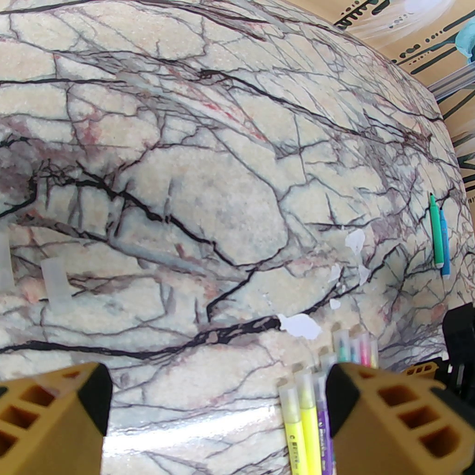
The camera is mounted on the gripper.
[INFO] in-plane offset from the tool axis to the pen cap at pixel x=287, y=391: 6.3 cm to the right, then 13.8 cm down
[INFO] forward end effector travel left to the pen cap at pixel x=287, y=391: 7.4 cm
